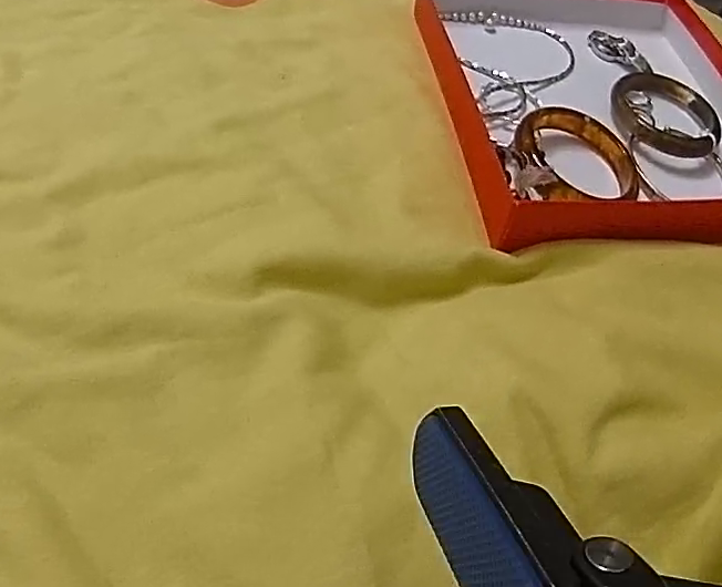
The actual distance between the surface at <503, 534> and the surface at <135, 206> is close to 10.2 in.
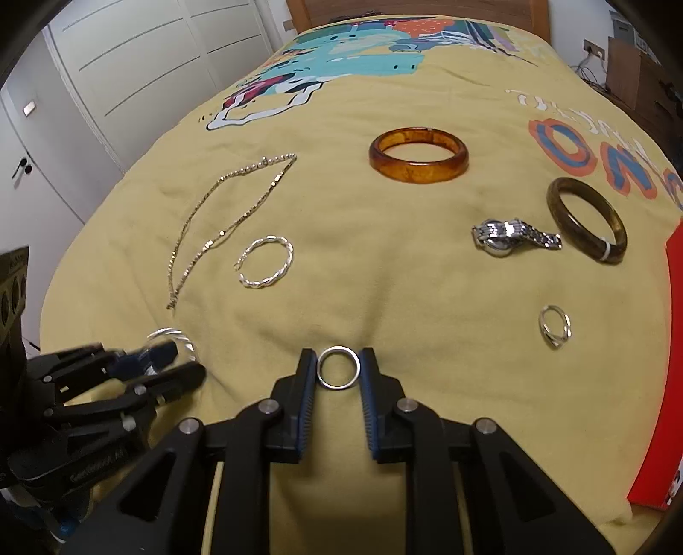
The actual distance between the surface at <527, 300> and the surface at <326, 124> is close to 9.6 in.
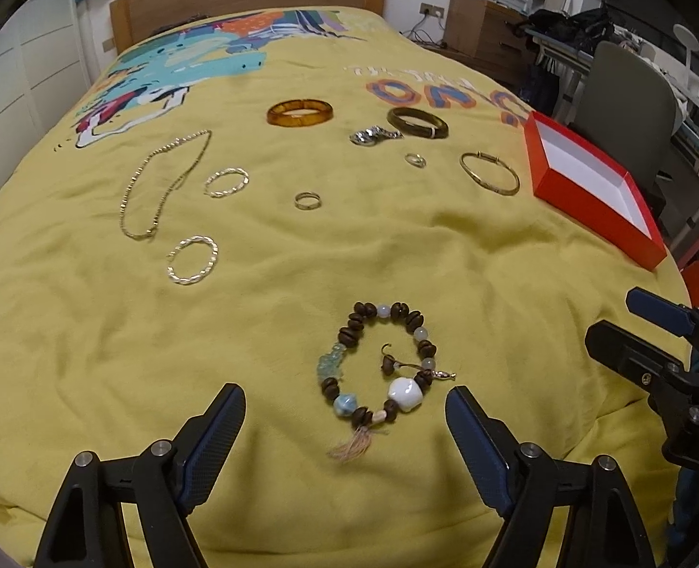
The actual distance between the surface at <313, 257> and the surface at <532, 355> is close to 5.9 in.
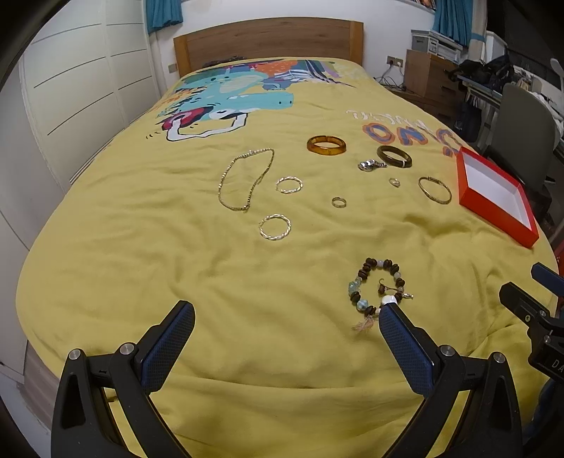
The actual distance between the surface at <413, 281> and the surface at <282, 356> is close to 6.2 in.
